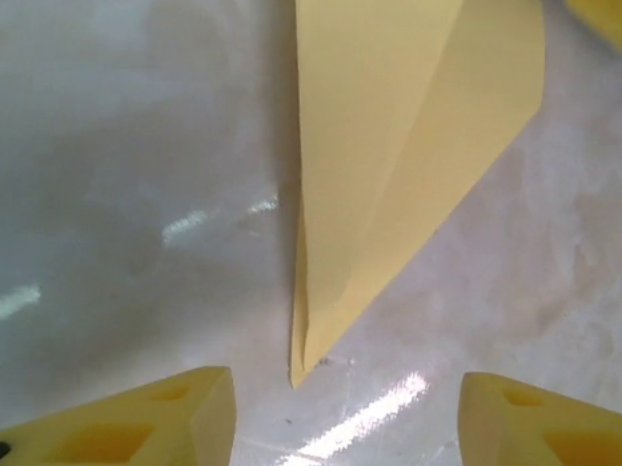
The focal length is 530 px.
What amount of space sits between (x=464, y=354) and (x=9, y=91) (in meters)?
0.152

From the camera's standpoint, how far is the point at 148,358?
0.458 feet

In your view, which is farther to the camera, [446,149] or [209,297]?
[446,149]

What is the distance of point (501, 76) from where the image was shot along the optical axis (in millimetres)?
181

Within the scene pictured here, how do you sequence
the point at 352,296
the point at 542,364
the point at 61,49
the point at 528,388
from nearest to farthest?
the point at 528,388 → the point at 61,49 → the point at 352,296 → the point at 542,364

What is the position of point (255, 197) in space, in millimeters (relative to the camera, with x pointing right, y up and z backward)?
(-16, 10, -150)

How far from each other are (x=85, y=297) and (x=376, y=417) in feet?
0.296

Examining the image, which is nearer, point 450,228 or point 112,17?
point 112,17

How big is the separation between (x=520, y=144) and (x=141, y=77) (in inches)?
5.07

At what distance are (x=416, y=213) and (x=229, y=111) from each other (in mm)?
67

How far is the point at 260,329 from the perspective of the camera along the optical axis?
15.0 cm

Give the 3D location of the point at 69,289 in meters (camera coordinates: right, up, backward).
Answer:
(-0.059, -0.014, -0.133)

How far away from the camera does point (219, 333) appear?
0.146 meters

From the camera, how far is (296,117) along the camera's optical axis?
15.4 centimetres

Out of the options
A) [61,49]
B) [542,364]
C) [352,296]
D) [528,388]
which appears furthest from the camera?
[542,364]

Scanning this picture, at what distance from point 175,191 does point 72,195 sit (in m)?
0.025

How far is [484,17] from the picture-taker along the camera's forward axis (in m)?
0.179

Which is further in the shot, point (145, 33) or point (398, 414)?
point (398, 414)

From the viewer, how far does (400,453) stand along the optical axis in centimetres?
16.5

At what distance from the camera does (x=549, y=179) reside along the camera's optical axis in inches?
7.42

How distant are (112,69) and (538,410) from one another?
125 millimetres

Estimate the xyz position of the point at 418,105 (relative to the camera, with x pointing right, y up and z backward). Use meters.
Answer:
(0.036, 0.042, -0.169)

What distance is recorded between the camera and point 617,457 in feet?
0.221
